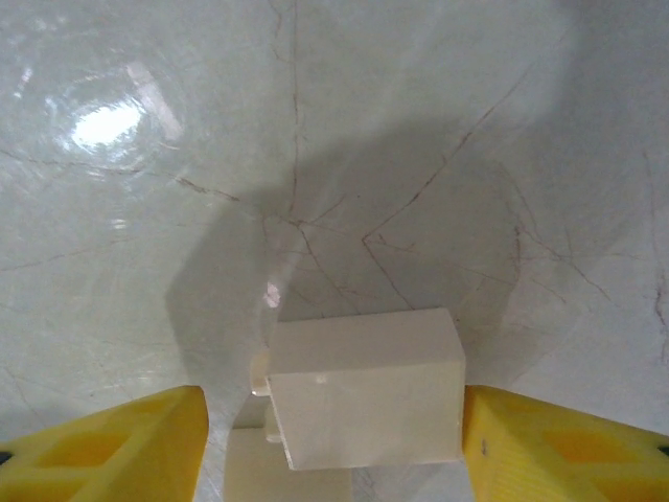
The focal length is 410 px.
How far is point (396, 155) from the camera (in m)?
0.073
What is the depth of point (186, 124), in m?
0.070
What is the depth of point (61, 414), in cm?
10.8
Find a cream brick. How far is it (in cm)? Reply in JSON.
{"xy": [367, 387], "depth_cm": 7.9}
